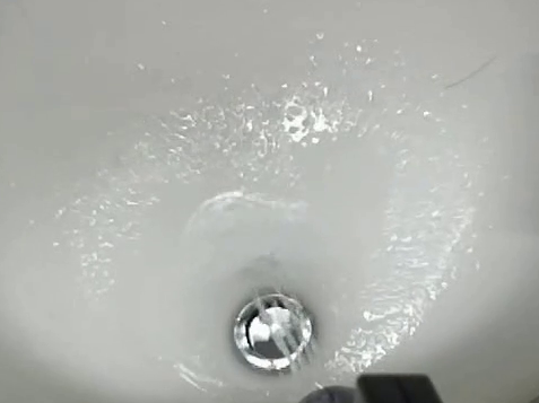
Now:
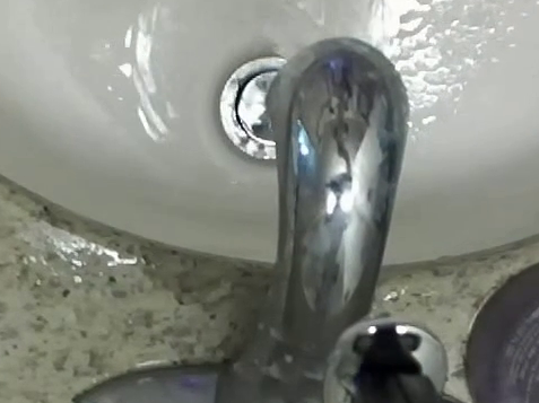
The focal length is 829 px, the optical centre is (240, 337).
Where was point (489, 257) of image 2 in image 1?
out of view
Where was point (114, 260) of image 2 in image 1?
out of view
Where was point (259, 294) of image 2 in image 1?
out of view
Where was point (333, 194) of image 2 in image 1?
out of view
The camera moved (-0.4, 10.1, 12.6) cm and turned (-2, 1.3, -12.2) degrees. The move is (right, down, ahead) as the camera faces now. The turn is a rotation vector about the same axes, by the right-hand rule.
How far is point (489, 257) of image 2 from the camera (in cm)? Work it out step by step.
In image 1: out of view, so can't triangulate
Depth ~ 31.6 cm
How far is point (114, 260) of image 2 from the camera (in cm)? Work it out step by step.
In image 1: out of view, so can't triangulate
Depth ~ 30.3 cm
